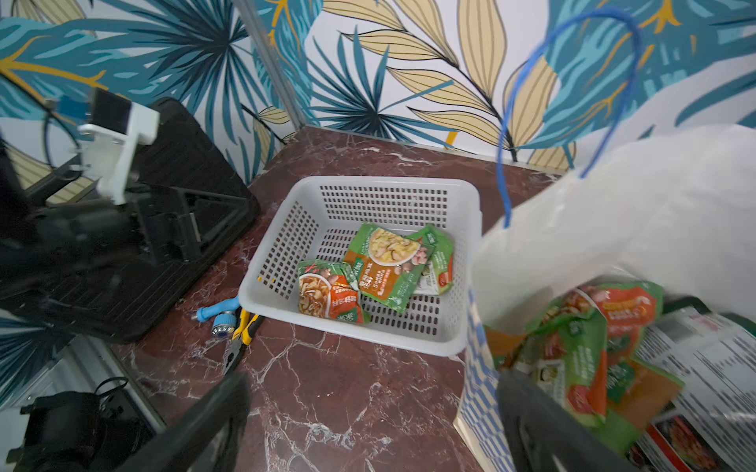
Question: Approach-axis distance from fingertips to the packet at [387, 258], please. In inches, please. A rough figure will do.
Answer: 14 inches

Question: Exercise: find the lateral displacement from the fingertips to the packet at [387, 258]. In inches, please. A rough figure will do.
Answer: right 1 inch

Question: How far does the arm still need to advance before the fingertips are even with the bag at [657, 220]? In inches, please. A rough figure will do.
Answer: 7 inches

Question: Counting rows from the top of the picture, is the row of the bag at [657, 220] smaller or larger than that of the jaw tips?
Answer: smaller

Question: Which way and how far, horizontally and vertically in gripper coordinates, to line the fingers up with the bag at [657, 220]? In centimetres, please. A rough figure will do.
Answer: right 29 centimetres, down 2 centimetres

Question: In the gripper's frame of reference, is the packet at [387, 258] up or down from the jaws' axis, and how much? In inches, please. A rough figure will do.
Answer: down 7 inches

